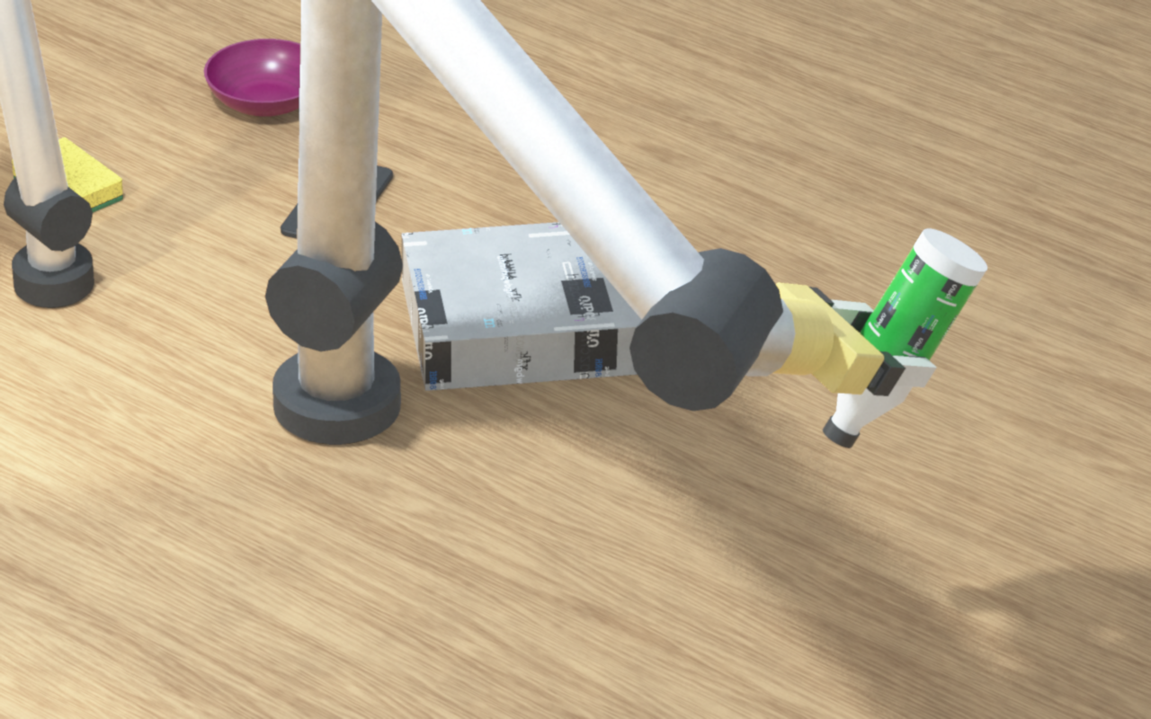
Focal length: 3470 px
How far is the bottle at x=911, y=321 from me, looking through this camera? Roughly is fine.
It's about 10 feet away.
How far is the point at x=460, y=342 to the bowl at x=256, y=76? Roughly is fine.
It's about 2 feet.
From the camera, how far is the bowl at x=256, y=76? Roughly is fine.
12 feet, roughly.
Now find how far the box at x=512, y=307 is from the point at x=577, y=169. Roughly is fine.
I get 2 feet.
I need the actual distance from the point at x=459, y=261 to the bottle at x=911, y=321, not the on-screen one. Roughly is fine.
It comes to 2 feet.
